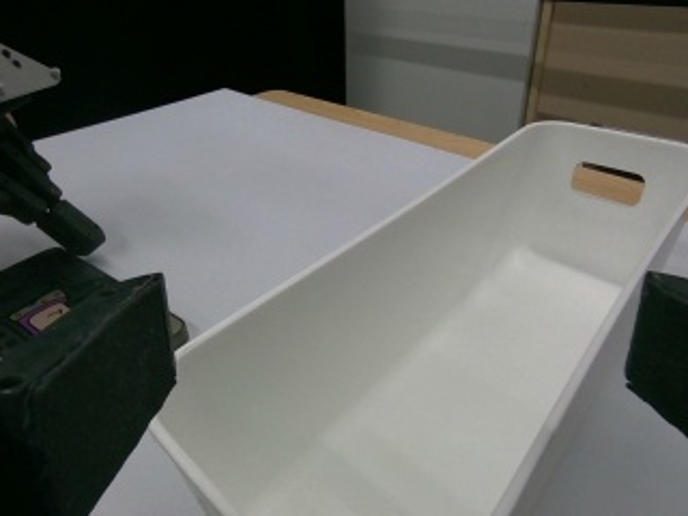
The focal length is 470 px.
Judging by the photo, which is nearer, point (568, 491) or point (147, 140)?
point (568, 491)

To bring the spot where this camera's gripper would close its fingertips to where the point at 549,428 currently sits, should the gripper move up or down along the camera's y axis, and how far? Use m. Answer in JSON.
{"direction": "down", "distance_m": 0.031}

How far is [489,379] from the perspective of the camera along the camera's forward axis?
0.239 m

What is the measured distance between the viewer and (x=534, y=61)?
4.562ft

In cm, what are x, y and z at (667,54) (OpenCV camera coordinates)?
(82.3, -51.7, 115.6)

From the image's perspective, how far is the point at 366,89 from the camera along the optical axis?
5.824 ft

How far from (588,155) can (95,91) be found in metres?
1.188

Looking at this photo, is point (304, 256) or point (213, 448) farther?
point (304, 256)

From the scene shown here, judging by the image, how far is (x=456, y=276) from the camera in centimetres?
27.0

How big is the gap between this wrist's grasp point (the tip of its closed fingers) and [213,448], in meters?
0.097

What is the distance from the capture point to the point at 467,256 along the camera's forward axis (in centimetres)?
27.3

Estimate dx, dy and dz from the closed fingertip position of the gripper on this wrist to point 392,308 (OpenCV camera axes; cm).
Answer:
(1.2, 1.8, 11.3)

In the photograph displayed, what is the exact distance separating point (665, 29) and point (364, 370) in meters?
1.365

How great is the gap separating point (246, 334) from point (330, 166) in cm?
34.5

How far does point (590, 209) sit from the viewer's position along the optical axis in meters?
0.288

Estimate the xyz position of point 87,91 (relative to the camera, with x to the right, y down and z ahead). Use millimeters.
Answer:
(-612, -397, 1122)

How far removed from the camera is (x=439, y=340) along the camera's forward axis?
0.862 feet

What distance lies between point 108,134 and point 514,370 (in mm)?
577

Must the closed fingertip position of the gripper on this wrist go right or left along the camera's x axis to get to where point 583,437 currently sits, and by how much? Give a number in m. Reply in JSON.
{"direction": "right", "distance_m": 0.098}

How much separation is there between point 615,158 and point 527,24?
4.245 ft

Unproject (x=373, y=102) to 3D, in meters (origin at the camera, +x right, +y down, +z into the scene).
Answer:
(0.112, -0.596, 1.783)

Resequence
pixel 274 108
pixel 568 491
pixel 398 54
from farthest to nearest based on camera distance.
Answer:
pixel 398 54 → pixel 274 108 → pixel 568 491

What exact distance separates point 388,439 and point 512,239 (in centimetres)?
16.9

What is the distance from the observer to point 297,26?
1.506 metres

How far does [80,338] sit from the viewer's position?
0.065 m

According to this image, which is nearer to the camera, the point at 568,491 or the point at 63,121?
the point at 568,491

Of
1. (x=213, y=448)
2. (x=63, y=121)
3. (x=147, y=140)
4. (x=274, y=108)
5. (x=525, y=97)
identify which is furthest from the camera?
(x=525, y=97)
